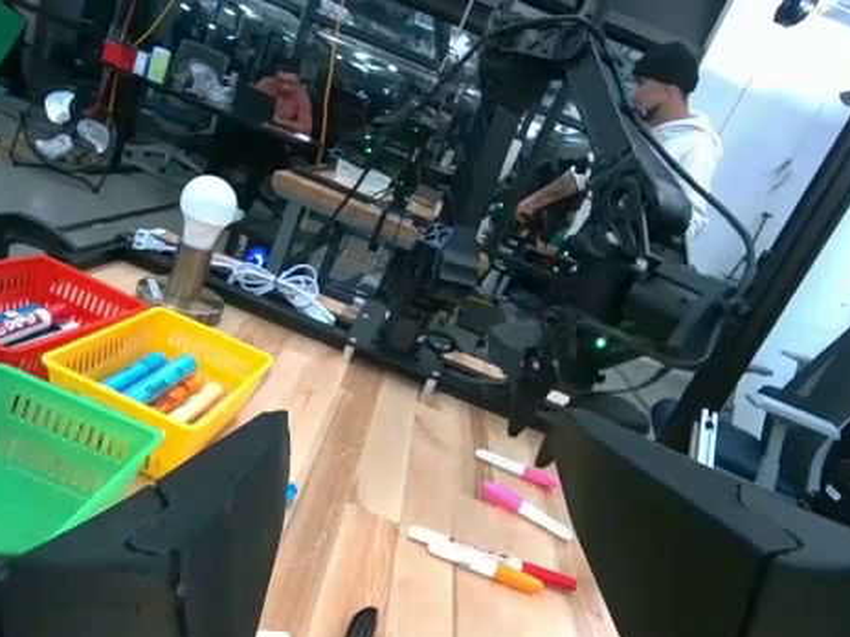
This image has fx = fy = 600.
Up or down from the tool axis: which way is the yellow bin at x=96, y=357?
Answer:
down
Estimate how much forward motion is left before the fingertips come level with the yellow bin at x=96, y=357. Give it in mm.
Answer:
303
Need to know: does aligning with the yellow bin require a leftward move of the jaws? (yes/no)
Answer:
yes
